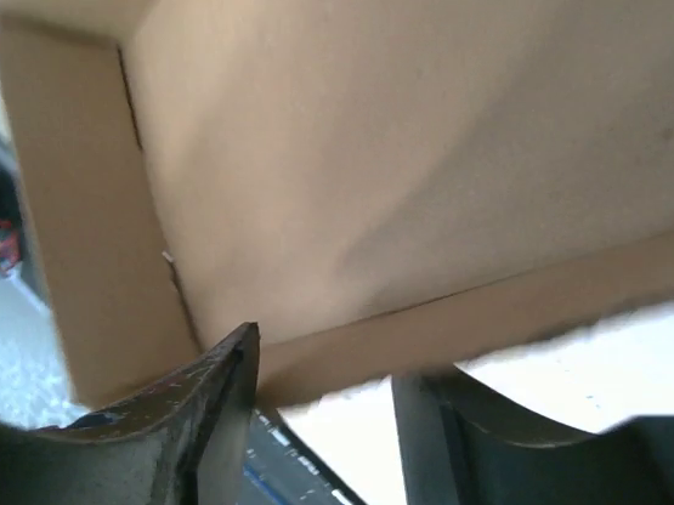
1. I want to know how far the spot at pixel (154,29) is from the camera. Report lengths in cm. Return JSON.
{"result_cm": 24.7}
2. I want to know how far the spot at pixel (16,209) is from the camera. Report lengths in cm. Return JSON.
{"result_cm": 37.7}
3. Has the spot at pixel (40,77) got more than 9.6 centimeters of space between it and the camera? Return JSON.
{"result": true}
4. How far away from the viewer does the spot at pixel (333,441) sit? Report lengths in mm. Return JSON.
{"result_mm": 316}
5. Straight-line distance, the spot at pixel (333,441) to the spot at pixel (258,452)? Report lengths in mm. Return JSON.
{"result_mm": 74}
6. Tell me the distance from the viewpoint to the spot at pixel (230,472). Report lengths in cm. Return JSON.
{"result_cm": 10.4}
